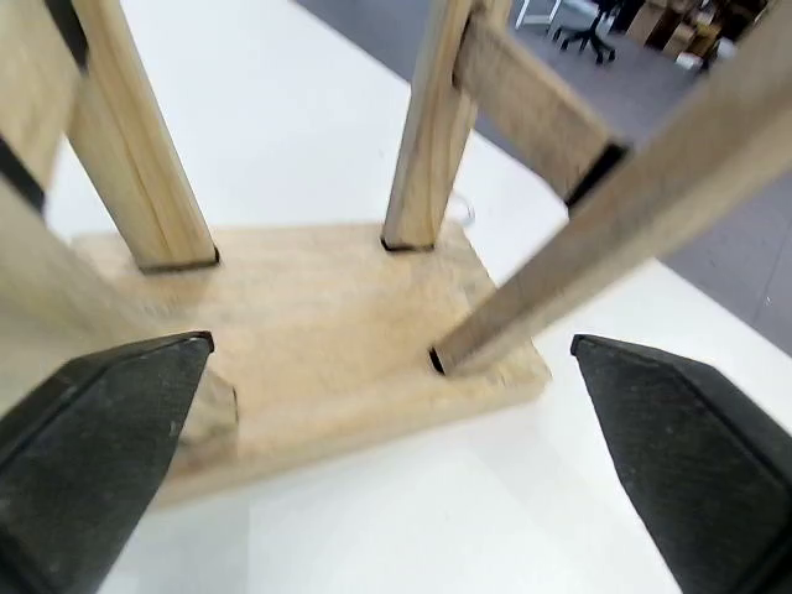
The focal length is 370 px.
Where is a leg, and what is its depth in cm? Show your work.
Location: (119, 139)
Edge pixels: (79, 157), (163, 124)
Size in the image = √((163 − 79)² + (157 − 124)²) = 90 px
True size ≈ 3.6 cm
Depth = focal length × true size ÷ size in the image = 370 × 3.6 ÷ 90 = 14.8 cm
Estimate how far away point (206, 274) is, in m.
0.209
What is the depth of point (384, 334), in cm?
20.8
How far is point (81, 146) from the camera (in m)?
0.150
